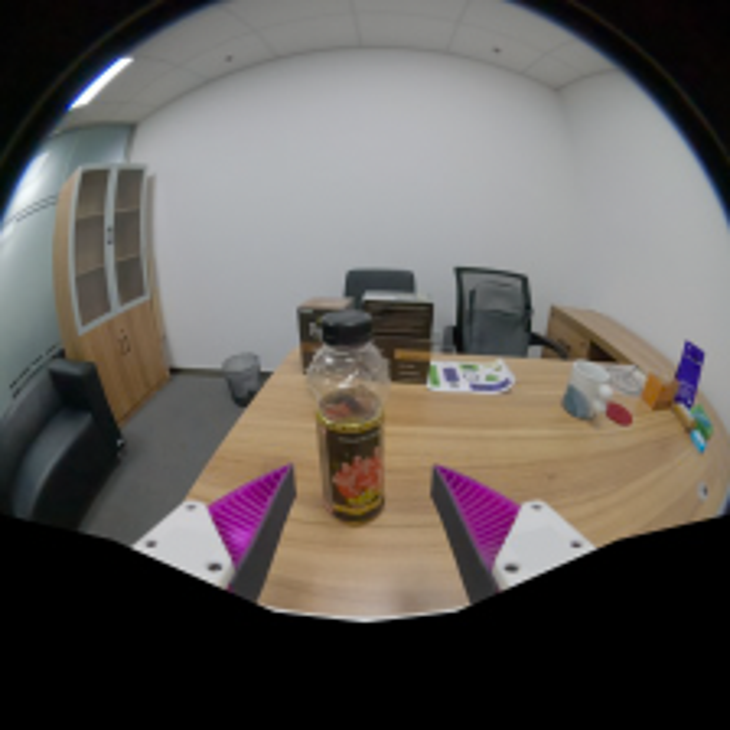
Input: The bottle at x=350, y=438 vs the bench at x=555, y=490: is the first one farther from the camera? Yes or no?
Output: no
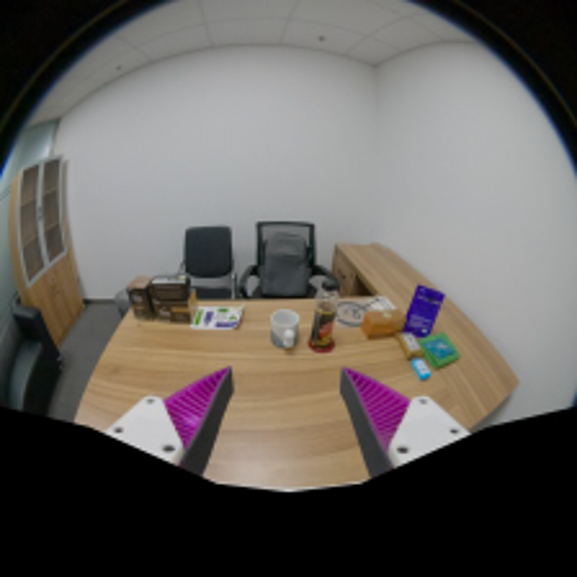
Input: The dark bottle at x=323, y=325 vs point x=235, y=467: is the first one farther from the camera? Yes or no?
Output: yes
